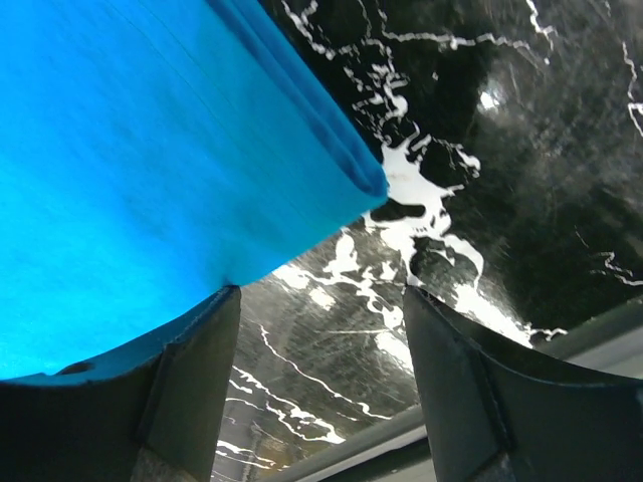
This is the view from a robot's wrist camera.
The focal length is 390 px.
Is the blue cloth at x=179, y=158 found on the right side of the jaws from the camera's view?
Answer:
No.
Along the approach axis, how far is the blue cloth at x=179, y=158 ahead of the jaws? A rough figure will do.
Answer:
0.02 metres.
